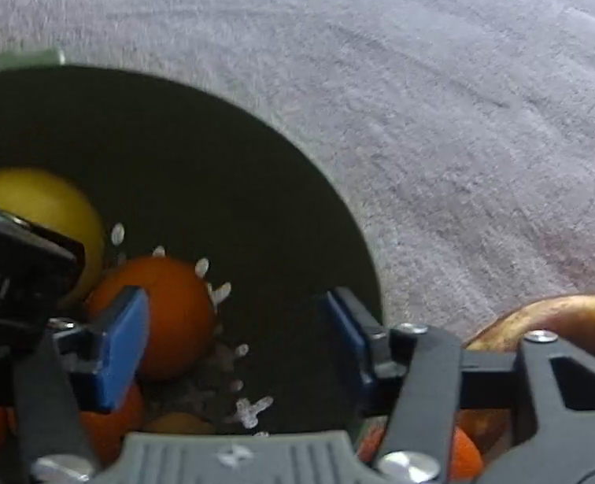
pixel (289, 112) z distance from camera:
32.1 cm
deeper of pixel (313, 238) and pixel (242, 327):
Pixel (242, 327)
distance from camera to pixel (423, 166):
31.0 cm
depth difference (pixel (371, 140) farther than pixel (282, 255)):
10.5 cm
